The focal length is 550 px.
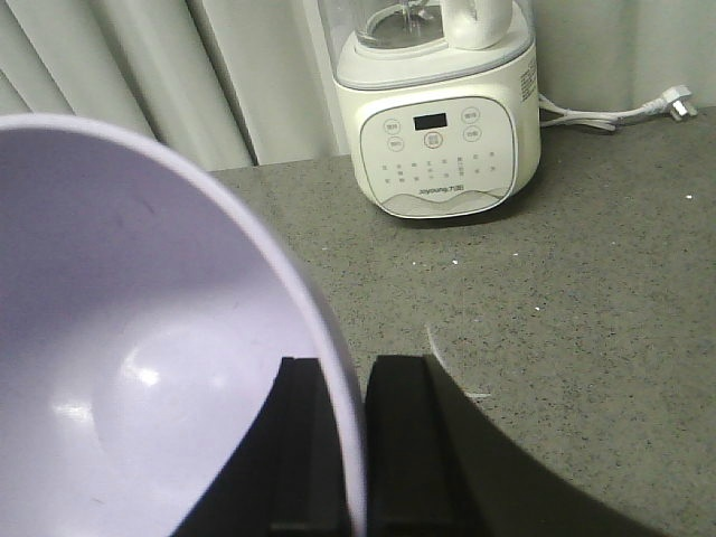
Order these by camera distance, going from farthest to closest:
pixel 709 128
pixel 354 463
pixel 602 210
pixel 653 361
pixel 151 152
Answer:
pixel 709 128
pixel 602 210
pixel 653 361
pixel 151 152
pixel 354 463

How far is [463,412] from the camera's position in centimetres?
8.9

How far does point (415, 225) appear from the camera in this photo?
0.614m

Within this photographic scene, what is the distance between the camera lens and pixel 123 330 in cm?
16.2

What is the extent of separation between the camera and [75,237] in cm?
14.7

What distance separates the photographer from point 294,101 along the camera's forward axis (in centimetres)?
73.7

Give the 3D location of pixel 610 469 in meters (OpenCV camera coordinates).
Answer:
(0.167, 0.144, 0.368)

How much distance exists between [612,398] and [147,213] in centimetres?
37.5

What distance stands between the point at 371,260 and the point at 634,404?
0.922 feet

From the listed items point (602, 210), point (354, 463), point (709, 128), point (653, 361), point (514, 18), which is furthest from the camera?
point (709, 128)

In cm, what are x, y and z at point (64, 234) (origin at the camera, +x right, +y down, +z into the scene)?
(-7.6, -0.5, 14.6)

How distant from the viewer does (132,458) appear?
15.8 centimetres

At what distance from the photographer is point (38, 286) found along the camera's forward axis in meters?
0.153

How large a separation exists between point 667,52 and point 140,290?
2.197 feet

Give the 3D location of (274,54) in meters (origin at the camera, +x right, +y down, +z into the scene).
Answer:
(-0.104, -0.250, 0.700)

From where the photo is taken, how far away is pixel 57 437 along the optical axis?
15.8 centimetres

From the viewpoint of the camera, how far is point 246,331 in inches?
5.95

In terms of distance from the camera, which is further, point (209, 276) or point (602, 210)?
point (602, 210)

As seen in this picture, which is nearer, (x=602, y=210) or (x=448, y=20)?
(x=448, y=20)

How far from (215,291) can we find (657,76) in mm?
665

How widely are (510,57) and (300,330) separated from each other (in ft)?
1.415
